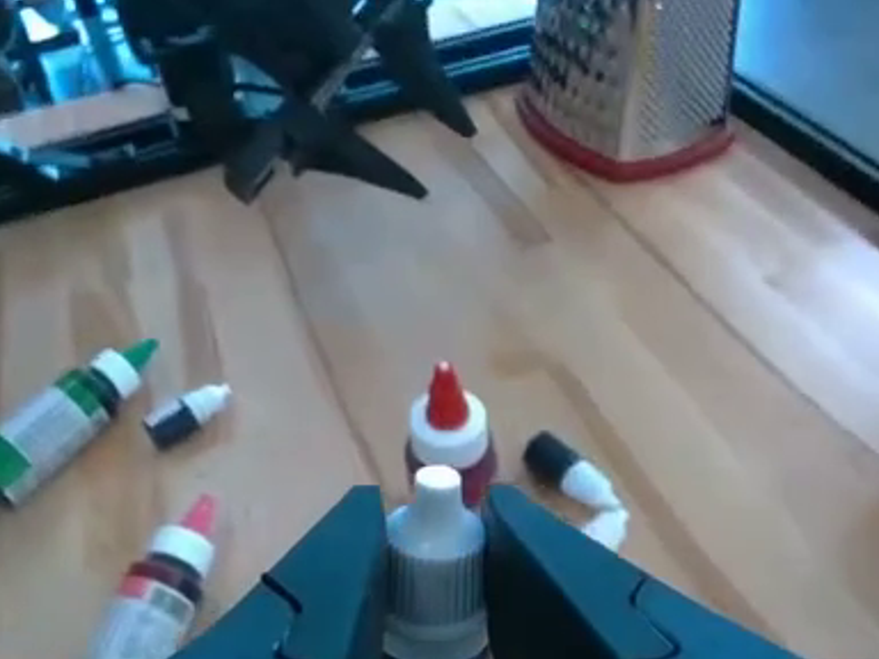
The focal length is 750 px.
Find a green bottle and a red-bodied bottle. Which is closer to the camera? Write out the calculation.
Green bottle: pixel (21, 456), depth ≈ 36.7 cm
Red-bodied bottle: pixel (449, 440), depth ≈ 25.7 cm
Comparison: 25.7 < 36.7
Closer to the camera: red-bodied bottle
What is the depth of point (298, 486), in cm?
36.7
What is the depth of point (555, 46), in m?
0.50
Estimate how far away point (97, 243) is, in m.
0.53
